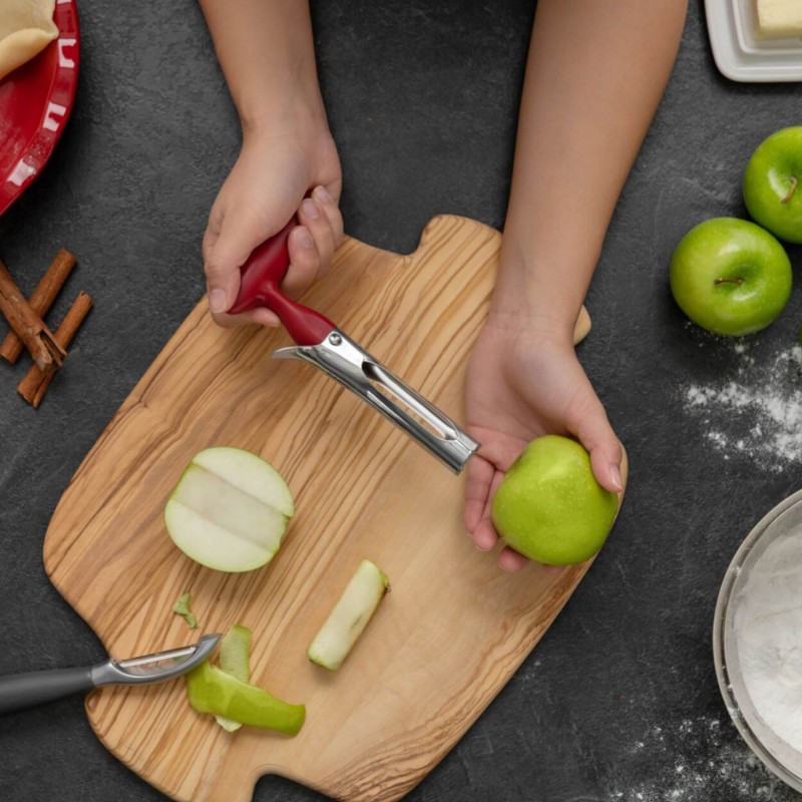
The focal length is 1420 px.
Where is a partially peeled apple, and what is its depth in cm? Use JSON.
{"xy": [230, 509], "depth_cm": 83.8}
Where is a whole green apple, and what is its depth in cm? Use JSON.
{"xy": [553, 503], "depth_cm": 77.7}
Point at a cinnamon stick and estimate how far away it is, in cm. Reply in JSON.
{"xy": [63, 339], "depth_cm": 88.6}
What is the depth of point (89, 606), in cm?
85.5
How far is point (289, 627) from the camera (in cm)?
85.6
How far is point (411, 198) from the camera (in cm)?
89.7
